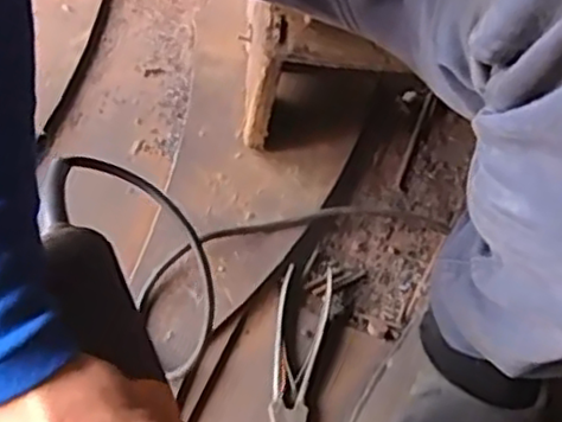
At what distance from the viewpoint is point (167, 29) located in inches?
29.99

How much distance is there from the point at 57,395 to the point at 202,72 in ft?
1.55

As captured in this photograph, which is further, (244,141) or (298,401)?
(244,141)

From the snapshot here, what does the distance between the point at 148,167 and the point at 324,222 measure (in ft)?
0.53

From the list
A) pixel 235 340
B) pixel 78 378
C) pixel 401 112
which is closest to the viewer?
pixel 78 378

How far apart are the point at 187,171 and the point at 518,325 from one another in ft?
1.18

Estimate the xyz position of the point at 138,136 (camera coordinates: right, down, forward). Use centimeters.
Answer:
(-12.9, -6.7, 68.7)

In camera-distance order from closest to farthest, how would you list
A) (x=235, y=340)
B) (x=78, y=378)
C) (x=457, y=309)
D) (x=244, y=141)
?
1. (x=78, y=378)
2. (x=457, y=309)
3. (x=235, y=340)
4. (x=244, y=141)

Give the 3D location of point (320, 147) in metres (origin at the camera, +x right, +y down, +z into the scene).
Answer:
(0.036, -0.058, 0.704)

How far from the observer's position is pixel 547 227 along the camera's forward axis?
0.26 metres

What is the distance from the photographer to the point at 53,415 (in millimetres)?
301

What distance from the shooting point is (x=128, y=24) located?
76.1 centimetres

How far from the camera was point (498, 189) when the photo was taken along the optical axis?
0.964 ft

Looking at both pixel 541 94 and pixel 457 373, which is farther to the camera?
pixel 457 373

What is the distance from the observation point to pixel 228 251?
62.9 cm

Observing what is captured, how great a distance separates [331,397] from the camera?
58.9 cm

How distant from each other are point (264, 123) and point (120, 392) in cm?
36.1

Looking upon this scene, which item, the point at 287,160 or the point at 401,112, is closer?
the point at 287,160

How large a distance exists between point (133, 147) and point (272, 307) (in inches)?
7.60

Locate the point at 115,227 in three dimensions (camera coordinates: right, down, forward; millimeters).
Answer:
(-137, 13, 632)

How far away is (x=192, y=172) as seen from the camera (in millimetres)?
667

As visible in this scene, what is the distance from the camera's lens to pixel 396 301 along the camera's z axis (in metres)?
0.65

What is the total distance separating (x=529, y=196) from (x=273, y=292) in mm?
377
